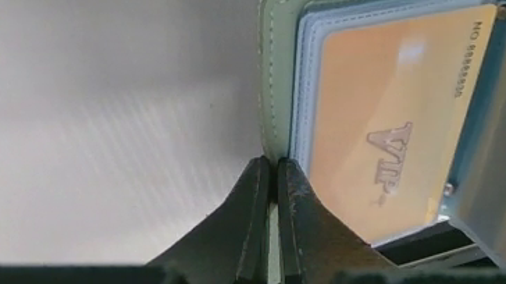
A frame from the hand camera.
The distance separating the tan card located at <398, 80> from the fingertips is 4.1 centimetres.
